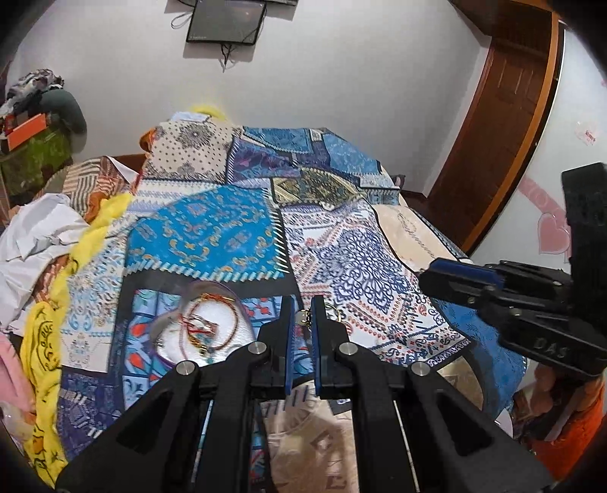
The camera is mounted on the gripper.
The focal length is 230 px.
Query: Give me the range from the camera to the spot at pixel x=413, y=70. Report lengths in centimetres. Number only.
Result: 124.7
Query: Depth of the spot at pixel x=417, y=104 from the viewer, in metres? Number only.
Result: 1.468
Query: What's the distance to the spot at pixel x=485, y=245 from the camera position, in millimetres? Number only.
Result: 1052
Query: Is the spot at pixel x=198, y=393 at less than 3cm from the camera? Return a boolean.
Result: False
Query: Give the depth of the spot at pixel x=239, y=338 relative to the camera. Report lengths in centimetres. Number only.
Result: 19.9
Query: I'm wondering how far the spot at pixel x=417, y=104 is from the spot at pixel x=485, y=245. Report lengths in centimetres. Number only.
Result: 122.1
